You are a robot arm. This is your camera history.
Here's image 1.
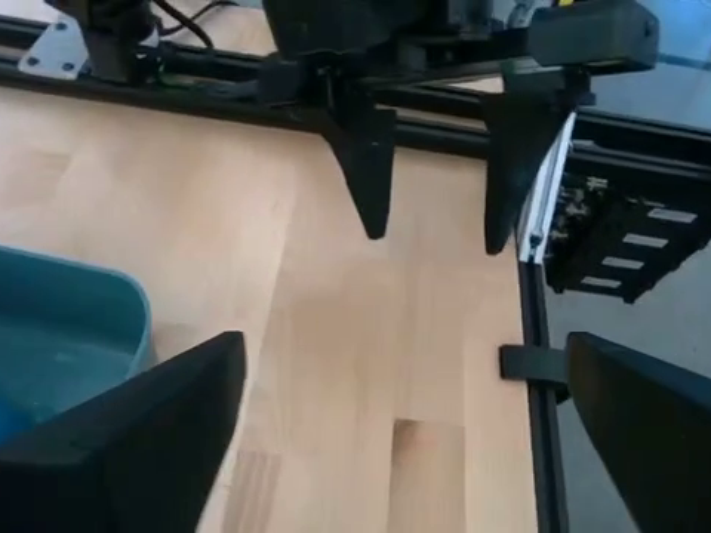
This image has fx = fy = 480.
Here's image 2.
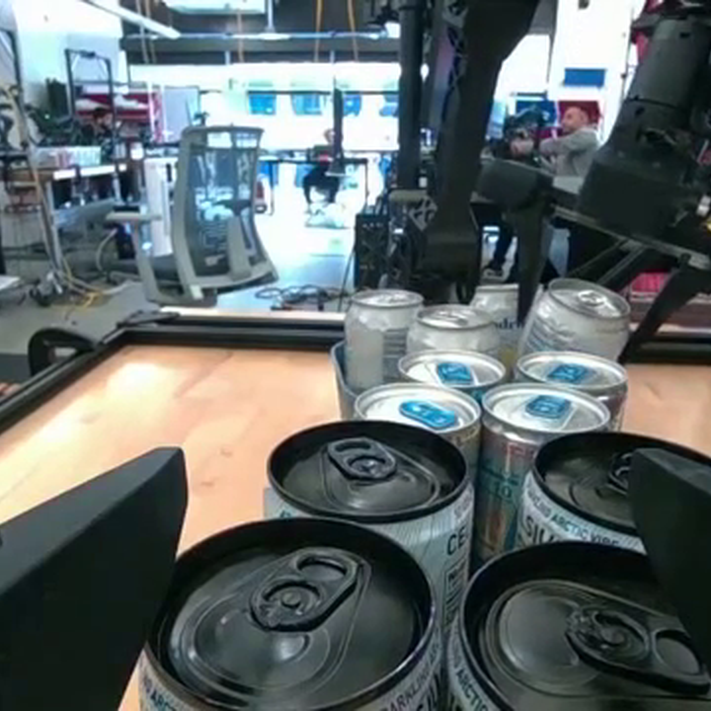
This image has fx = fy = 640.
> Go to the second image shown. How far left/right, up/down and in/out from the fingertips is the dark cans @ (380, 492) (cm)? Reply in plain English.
0.6 cm left, 3.8 cm down and 5.6 cm forward, relative to the hand.
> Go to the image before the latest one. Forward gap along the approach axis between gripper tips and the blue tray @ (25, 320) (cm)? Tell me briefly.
The blue tray @ (25, 320) is 18.1 cm ahead.
